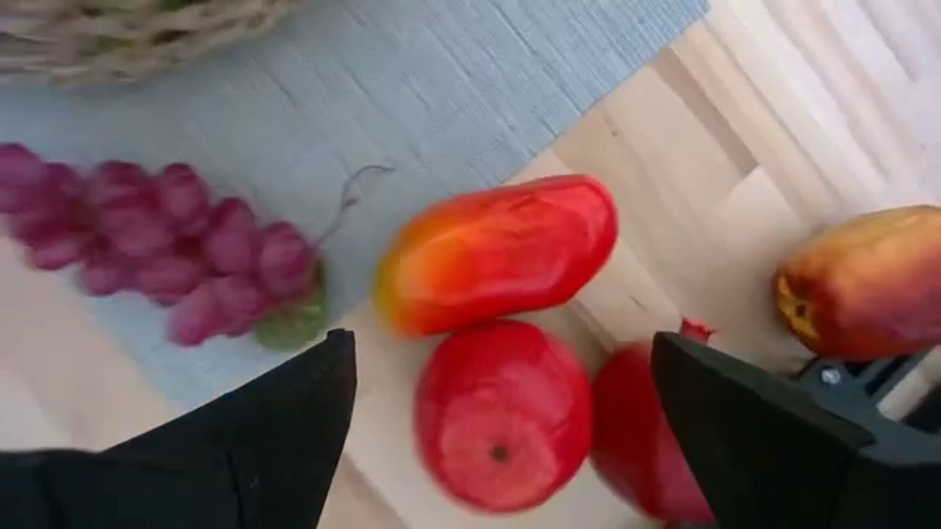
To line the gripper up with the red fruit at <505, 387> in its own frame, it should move 0.1 inches to the right and 2.2 inches down.
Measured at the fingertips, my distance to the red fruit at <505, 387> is 3.3 inches.
